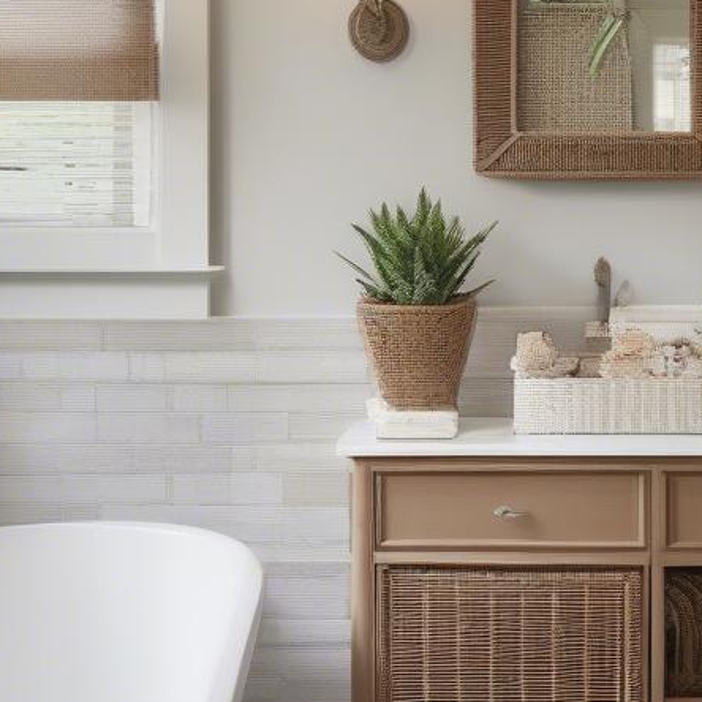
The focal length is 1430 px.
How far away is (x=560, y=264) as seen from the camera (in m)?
3.01

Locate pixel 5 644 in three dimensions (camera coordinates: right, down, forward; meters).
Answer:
(-0.66, 0.57, 2.86)

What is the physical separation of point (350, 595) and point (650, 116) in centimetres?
116

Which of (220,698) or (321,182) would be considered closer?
(220,698)

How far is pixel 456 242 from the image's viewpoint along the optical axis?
113 inches

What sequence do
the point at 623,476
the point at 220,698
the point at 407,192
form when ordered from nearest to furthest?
1. the point at 220,698
2. the point at 623,476
3. the point at 407,192

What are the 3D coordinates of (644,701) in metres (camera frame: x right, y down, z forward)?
(0.53, 0.64, 2.57)

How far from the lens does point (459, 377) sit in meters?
2.80

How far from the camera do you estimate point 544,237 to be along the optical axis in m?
3.01

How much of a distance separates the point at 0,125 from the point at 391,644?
4.63 feet

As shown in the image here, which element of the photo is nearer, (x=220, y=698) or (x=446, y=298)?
(x=220, y=698)

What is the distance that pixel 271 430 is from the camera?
10.2ft

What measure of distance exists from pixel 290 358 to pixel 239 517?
364mm

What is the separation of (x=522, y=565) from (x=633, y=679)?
29cm

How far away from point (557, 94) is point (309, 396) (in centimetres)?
83

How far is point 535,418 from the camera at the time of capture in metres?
2.71

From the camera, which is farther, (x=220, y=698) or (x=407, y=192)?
(x=407, y=192)

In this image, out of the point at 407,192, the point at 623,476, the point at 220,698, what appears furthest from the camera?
the point at 407,192

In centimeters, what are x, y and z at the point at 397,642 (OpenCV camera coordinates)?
(9, 53, 261)

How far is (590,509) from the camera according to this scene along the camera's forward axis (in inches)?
102

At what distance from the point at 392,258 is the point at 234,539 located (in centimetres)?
67

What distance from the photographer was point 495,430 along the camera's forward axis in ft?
9.19

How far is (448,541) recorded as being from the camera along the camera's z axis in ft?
8.55
